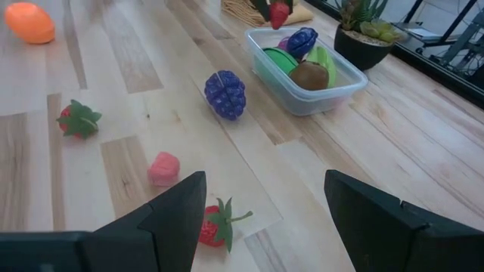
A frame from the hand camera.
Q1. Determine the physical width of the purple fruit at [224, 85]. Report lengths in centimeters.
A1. around 5.7 centimetres

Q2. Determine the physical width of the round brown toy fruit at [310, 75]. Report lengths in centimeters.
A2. around 4.6 centimetres

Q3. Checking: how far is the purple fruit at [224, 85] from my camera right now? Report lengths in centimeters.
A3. around 28.9 centimetres

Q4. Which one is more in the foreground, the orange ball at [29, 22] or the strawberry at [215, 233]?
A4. the strawberry

